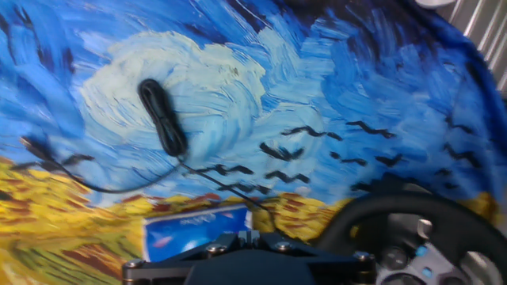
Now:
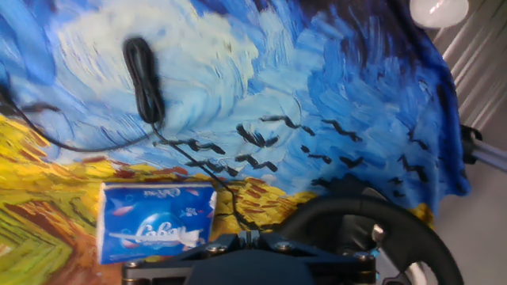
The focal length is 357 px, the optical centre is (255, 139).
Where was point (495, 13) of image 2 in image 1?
out of view
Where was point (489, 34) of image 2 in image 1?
out of view
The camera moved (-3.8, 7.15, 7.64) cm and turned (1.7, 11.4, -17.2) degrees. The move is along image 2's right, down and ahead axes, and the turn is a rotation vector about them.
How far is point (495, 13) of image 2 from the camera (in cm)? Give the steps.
Match in image 1: out of view, so can't triangulate
Depth by eye ≈ 58.3 cm
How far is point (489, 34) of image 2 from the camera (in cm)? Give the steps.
Match in image 1: out of view, so can't triangulate
Depth by eye ≈ 59.4 cm
